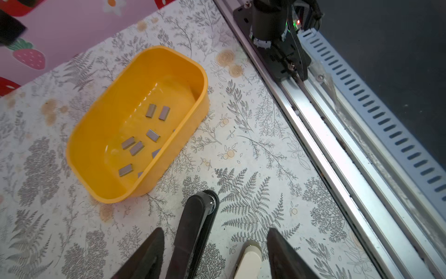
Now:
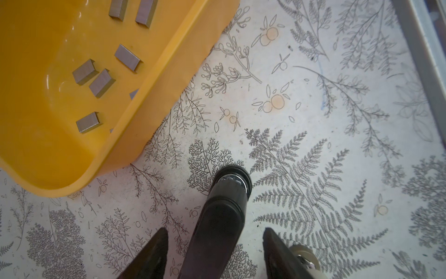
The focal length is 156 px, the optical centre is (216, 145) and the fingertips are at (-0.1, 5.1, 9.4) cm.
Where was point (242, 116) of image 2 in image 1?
[212, 162]
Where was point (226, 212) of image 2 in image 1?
[196, 200]
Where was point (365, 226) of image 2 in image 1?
[287, 223]
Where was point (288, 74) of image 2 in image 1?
[234, 140]
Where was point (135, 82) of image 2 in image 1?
[155, 147]
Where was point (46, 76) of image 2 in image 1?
[106, 145]
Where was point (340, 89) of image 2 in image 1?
[261, 145]
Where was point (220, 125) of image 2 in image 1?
[201, 167]
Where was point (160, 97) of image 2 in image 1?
[169, 153]
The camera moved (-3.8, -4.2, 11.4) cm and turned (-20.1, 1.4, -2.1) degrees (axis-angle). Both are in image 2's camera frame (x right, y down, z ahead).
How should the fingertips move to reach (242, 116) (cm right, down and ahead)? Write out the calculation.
In image 1: (212, 162)
Lens distortion: small
Without the rotation = (212, 162) rotated by (20.1, -1.4, 2.1) degrees = (208, 106)
Shift in x = 208 - 242 = -34 px
Pixels from centre = 208 - 216 = -8 px
Depth = (focal length * move right - pixels from centre * move ahead) / shift = (156 * (-3.8) - (-8) * 11.4) / (-34) = (-592.8 - (-91.2)) / (-34) = -501.6 / (-34) = 14.8 cm
Right of the camera: about 2.5 cm
Down from the camera: about -2.6 cm
From the fingertips = (right, down, depth) - fingertips = (2.5, -2.6, 14.8) - (-0.1, 5.1, 9.4) = (2.6, -7.7, 5.4) cm
Between the fingers? no
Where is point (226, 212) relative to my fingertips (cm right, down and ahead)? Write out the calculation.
In image 1: (196, 200)
Lens distortion: small
Without the rotation = (196, 200) rotated by (20.1, -1.4, 2.1) degrees = (192, 142)
Shift in y = 142 - 212 = -70 px
Pixels from centre = 142 - 145 = -3 px
Depth = (focal length * move down - pixels from centre * move ahead) / shift = (156 * (-4.2) - (-3) * 11.4) / (-70) = (-655.2 - (-34.2)) / (-70) = -621 / (-70) = 8.9 cm
Right of the camera: about 0.6 cm
Down from the camera: about 3.5 cm
From the fingertips = (right, down, depth) - fingertips = (0.6, 3.5, 8.9) - (-0.1, 5.1, 9.4) = (0.7, -1.6, -0.5) cm
Between the fingers? maybe
